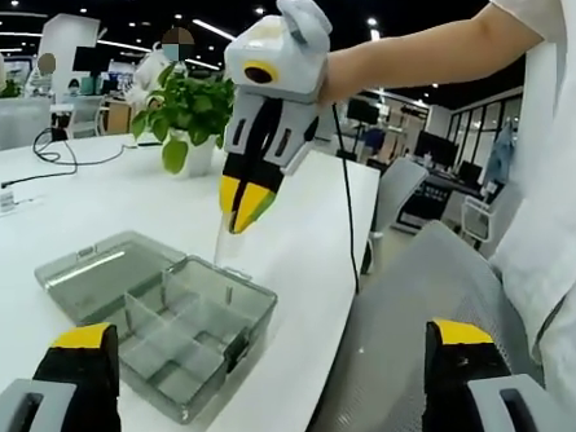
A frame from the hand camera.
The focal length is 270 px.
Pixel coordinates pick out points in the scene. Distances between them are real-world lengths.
(1) Distance between point (158, 219) and point (360, 192) please
Roughly is fine.
Solution: About 78 centimetres
(2) Distance between point (253, 120) and point (114, 232) please
Roughly is fine.
Solution: About 31 centimetres
(3) Distance between point (449, 356) and point (69, 164) please
Roughly is fine.
Solution: About 90 centimetres
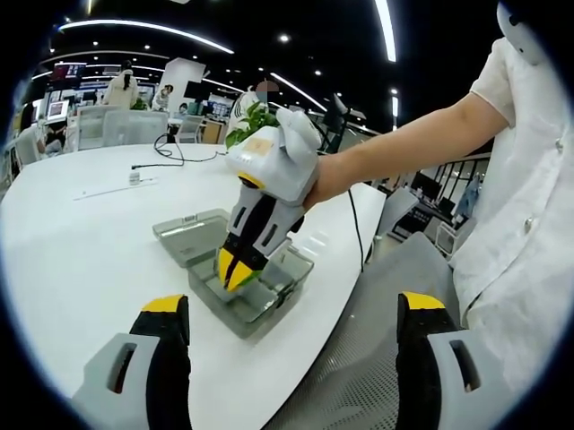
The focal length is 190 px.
(4) Distance between point (398, 219) and point (415, 184) please
Roughly is fine.
Solution: About 245 centimetres
(5) Distance between the potted plant at (255, 121) and point (289, 299) please
Roughly is fine.
Solution: About 69 centimetres
(6) Distance between the box at (255, 301) and point (211, 262) please
Roughly is fine.
Solution: About 9 centimetres
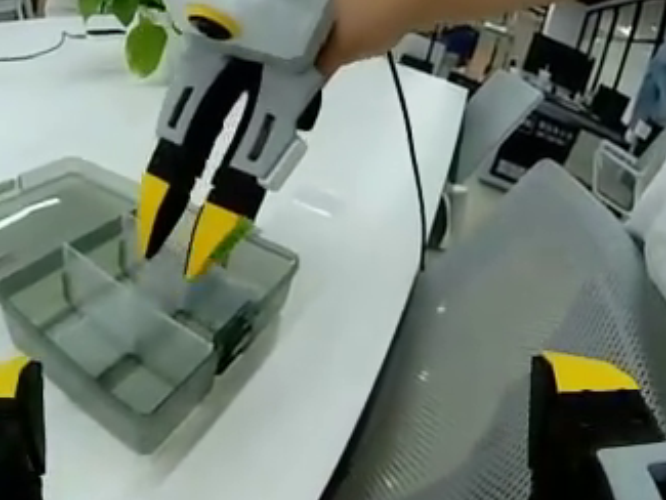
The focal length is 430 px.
(7) Distance between point (468, 142) and the box at (119, 322) please
Roughly is fine.
Solution: About 121 centimetres
(8) Distance between point (251, 113) and point (513, 324) please
Roughly is fine.
Solution: About 20 centimetres
(9) Distance between point (248, 177) and point (388, 462) please
Roughly is fine.
Solution: About 18 centimetres
